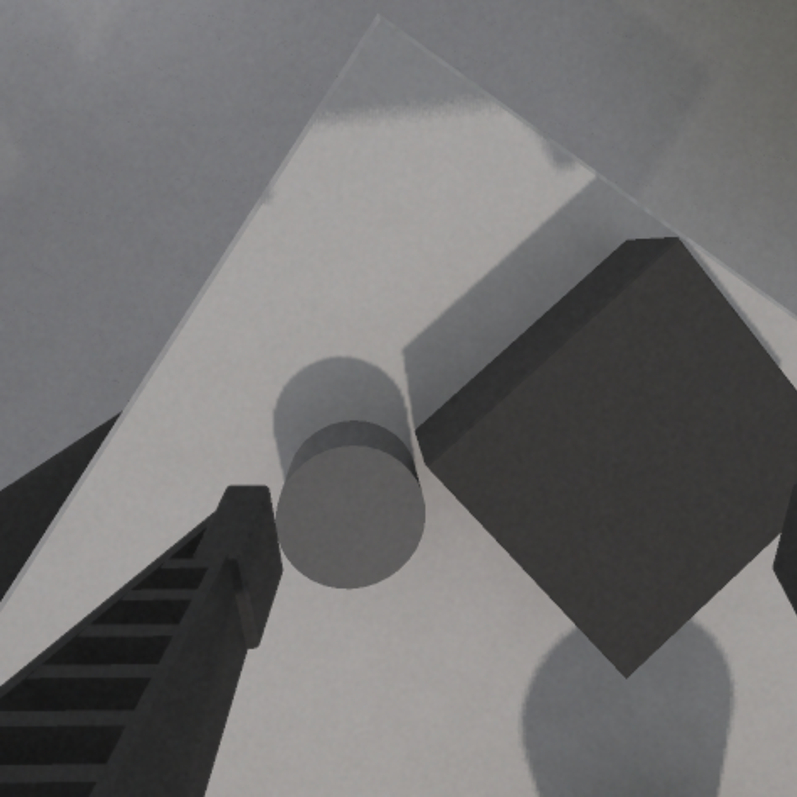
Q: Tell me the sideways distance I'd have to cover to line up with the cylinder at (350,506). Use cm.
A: 4.4 to the left
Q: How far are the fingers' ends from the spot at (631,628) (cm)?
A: 10.6
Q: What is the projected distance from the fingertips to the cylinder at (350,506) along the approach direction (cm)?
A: 6.1
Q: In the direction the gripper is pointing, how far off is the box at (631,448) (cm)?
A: 6.9
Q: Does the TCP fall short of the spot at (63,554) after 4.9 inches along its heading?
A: nope
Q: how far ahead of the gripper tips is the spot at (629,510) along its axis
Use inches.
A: 2.5
